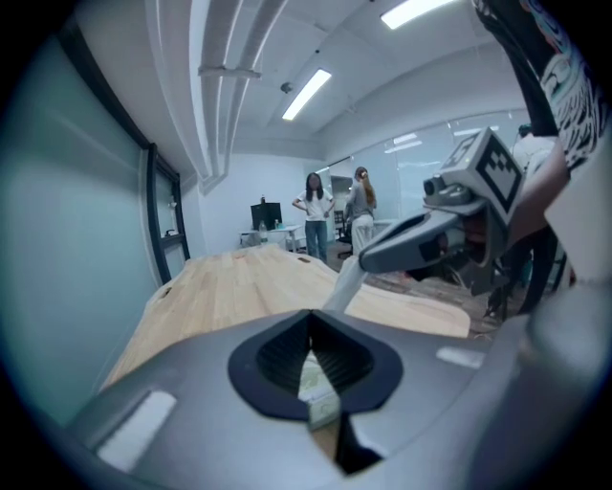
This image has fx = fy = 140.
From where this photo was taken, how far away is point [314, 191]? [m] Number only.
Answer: 2.200
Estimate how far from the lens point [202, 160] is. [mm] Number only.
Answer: 1767
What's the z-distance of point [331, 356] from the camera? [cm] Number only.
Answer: 7.7
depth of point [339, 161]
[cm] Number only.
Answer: 372.1
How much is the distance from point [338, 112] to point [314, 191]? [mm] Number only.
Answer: 2677
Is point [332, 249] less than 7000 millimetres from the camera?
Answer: yes
